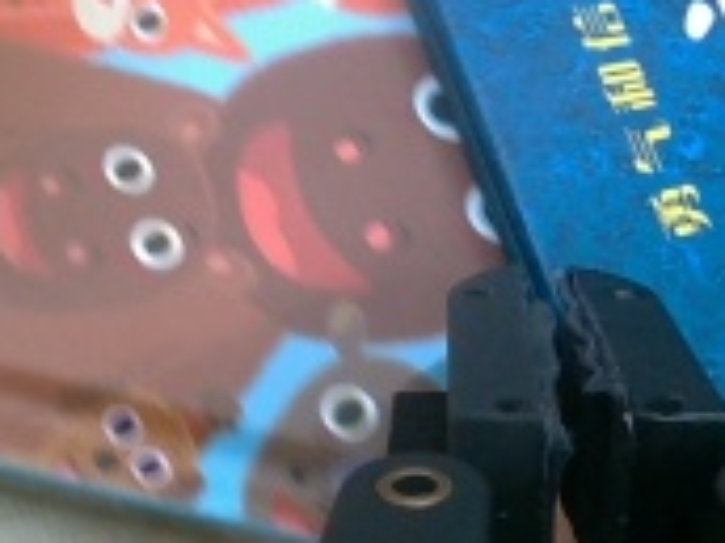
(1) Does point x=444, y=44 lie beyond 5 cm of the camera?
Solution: yes
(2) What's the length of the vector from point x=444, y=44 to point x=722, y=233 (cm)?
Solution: 4.0 cm
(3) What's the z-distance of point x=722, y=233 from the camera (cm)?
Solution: 10.3 cm
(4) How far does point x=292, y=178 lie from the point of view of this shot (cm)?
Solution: 11.5 cm
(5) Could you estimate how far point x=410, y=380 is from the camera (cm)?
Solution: 10.9 cm
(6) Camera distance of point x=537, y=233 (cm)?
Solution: 10.1 cm
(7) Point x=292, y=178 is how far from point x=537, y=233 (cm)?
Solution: 3.2 cm
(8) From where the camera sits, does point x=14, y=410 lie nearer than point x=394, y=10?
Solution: yes
